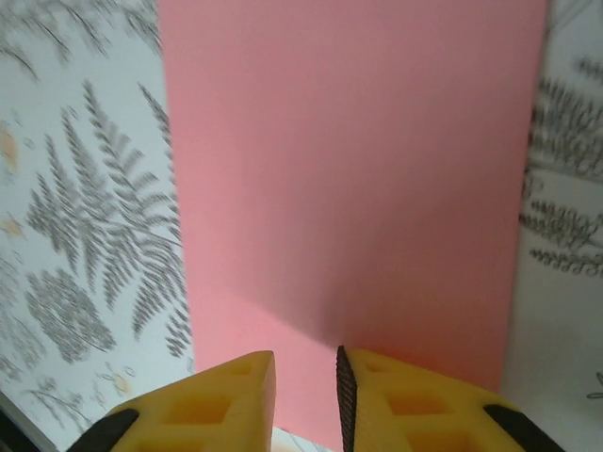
[request] How far into the scene is the pink sheet at pixel (x=349, y=169), counting from the camera? (in cm) Number only.
[reply] 8.9
[request] The pink sheet at pixel (x=349, y=169) to the surface at (x=70, y=348), how far? (in cm) Number only.
[reply] 18.5
[request] For the log: distance between the surface at (x=149, y=146) and the surface at (x=233, y=398)? (in cm) Number only.
[reply] 8.8
[request] Can you see whether the surface at (x=437, y=362) or the surface at (x=174, y=390) is farther from the camera?
[reply] surface at (x=437, y=362)
